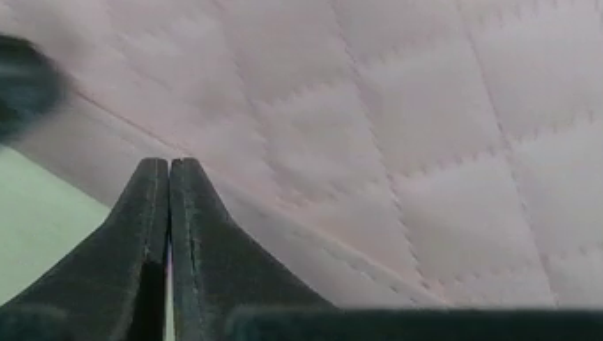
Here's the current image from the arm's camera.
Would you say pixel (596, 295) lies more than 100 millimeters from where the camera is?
Yes.
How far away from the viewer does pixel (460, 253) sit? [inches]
6.5 inches from the camera.
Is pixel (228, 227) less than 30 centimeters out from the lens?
Yes.
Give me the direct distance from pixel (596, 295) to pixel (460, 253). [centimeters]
I get 2.6 centimeters.
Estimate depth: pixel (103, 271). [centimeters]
Pixel (103, 271) sits about 8.8 centimeters away.
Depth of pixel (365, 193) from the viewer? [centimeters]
Its depth is about 16.6 centimeters.
